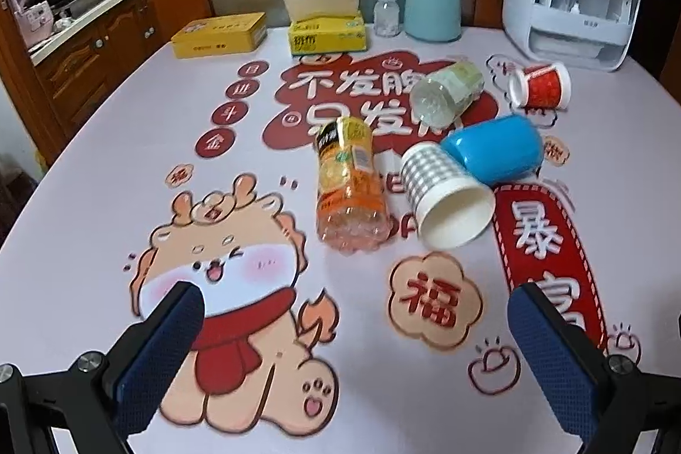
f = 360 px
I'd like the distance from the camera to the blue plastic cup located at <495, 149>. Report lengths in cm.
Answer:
The depth is 33.9 centimeters.
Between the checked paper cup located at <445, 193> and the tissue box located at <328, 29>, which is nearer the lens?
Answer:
The checked paper cup, I think.
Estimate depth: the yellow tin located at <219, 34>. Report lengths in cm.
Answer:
I'd estimate 62.1 centimeters.
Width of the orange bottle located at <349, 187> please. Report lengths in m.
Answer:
My estimate is 0.057 meters.
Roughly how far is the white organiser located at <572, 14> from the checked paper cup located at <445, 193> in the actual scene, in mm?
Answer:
Just about 479 millimeters.
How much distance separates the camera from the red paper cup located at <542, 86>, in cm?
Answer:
About 44.0 centimeters.
